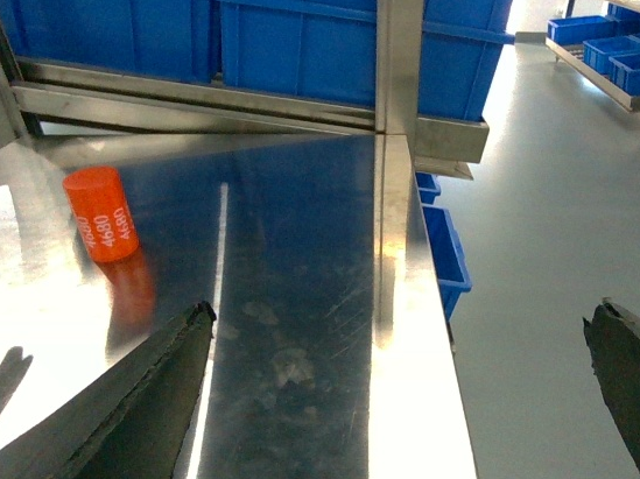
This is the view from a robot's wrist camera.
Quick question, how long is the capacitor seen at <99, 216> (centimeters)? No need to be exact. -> 9
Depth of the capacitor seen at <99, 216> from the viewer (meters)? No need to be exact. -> 0.43
